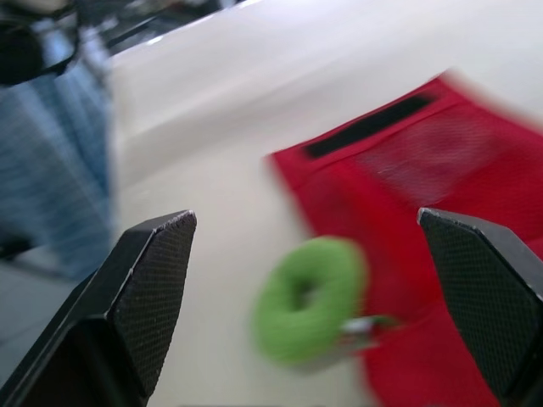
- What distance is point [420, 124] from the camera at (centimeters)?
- 25.2 cm.
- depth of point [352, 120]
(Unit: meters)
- 0.285 m.
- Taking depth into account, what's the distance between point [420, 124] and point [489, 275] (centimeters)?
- 21.0 cm.
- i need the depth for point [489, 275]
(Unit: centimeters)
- 6.8 cm.
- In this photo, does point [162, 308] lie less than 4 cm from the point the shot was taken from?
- No.
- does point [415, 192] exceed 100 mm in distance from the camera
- Yes.
